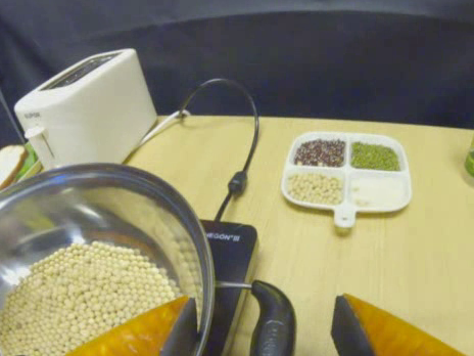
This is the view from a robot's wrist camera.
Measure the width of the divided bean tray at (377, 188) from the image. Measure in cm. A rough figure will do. 16 cm
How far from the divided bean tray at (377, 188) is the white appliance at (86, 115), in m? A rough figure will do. 0.38 m
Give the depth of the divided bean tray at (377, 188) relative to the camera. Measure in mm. 381 mm
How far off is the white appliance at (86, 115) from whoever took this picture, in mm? 375 mm
